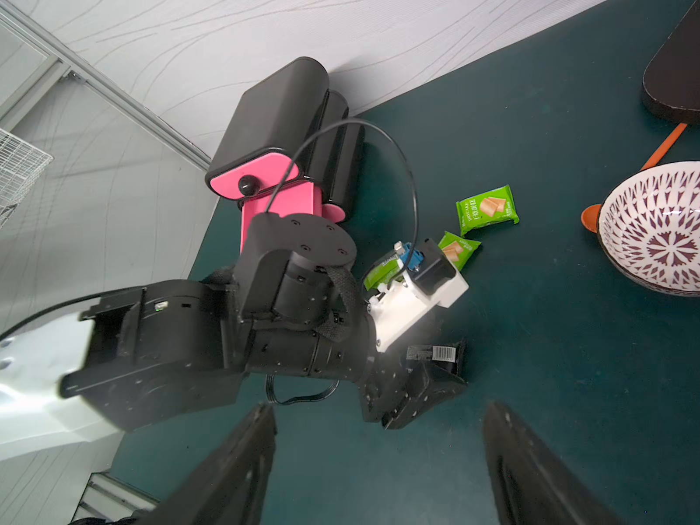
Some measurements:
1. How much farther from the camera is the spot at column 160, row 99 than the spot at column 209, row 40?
15.2 cm
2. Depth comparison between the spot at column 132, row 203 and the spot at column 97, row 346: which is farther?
The spot at column 132, row 203
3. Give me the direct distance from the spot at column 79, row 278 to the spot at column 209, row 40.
57.1 cm
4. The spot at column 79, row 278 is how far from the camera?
71.5 cm
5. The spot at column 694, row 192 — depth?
23.9 cm
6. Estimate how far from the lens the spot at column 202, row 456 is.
50.3 cm
